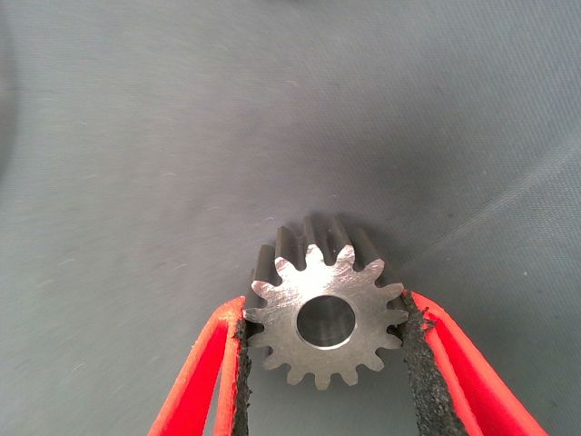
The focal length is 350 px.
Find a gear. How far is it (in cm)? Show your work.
Position in the image: (325, 317)
Endpoints: (252, 286), (403, 322)
Span in the image = sqrt((403 - 252)**2 + (322 - 286)**2) = 155 px
True span ~ 3.8 cm
Distance from the camera = focal length * true span / span in the image = 350 * 3.8 / 155 = 8.6 cm
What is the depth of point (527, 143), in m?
0.109
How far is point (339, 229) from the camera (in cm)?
9.5
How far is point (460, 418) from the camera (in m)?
0.062
